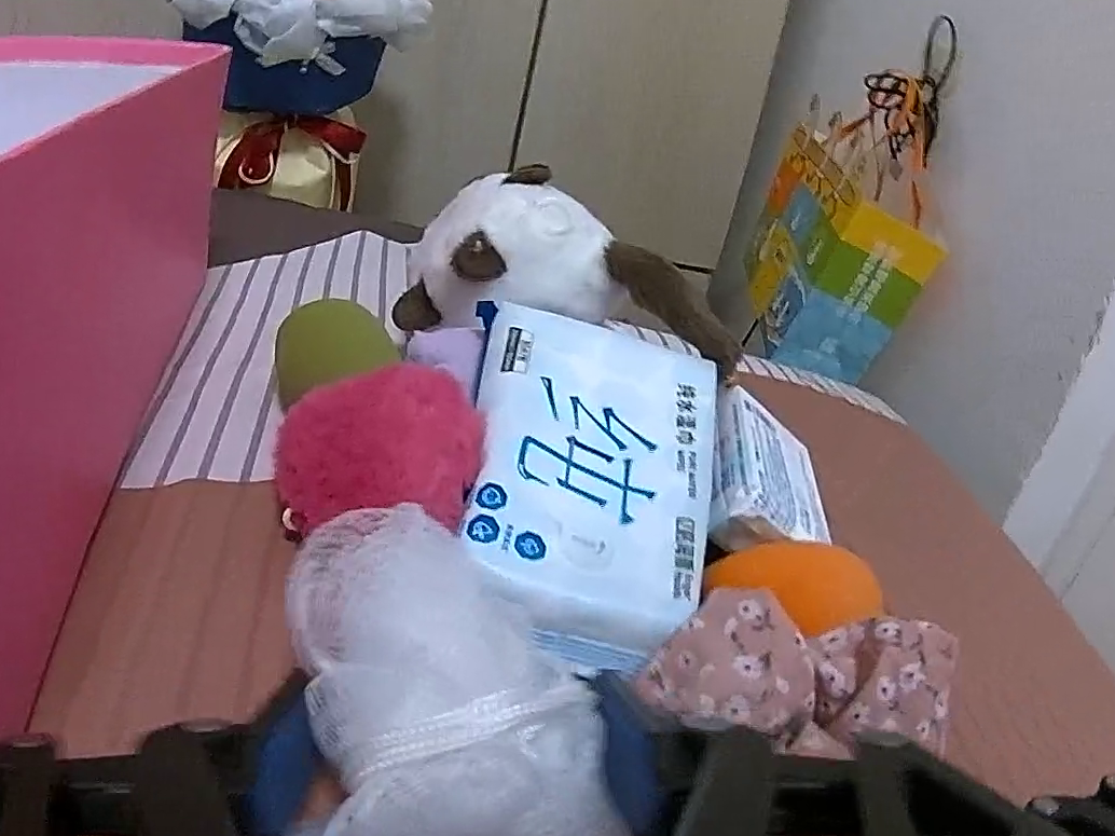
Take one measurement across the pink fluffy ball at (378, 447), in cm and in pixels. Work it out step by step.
Real size ≈ 5.5 cm
Edge pixels: (275, 449), (483, 445)
Apparent size = √((483 − 275)² + (449 − 445)²) = 208 px
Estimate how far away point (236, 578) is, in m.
0.198
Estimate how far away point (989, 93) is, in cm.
57.4
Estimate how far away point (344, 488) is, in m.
0.193
